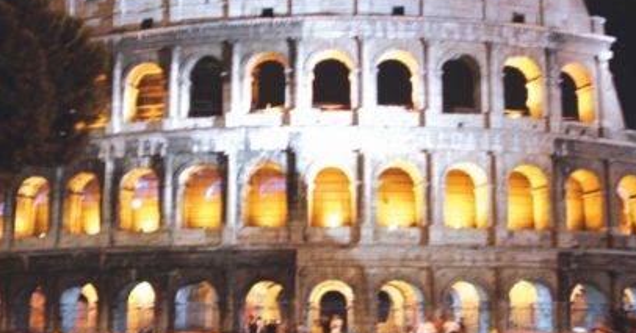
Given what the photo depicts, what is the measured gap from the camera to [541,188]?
1154 inches

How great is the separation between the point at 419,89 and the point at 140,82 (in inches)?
356

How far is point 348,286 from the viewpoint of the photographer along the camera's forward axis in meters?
27.5

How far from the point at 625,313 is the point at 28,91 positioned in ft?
48.1

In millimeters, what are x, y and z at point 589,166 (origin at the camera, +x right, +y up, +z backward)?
(8071, 1, -29664)

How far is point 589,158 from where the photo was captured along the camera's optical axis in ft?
97.3

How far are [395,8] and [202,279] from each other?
9666 millimetres

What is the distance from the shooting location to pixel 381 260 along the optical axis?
2736 cm

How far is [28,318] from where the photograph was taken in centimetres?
3046

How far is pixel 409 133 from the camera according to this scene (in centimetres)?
2813

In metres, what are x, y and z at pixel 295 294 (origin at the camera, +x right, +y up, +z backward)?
(-0.62, -3.48, -27.05)

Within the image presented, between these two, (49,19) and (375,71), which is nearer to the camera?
(49,19)

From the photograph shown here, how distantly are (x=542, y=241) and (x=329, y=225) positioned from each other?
6.11 meters

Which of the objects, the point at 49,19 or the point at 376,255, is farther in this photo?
the point at 376,255

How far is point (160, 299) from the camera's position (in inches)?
1106

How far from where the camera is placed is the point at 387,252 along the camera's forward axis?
2740 centimetres

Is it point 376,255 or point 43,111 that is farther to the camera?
point 376,255

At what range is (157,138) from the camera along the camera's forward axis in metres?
29.1

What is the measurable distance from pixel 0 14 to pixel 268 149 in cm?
1024

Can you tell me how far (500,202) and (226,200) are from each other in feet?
25.6

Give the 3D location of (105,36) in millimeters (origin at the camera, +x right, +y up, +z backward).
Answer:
(-6514, 3990, -30551)
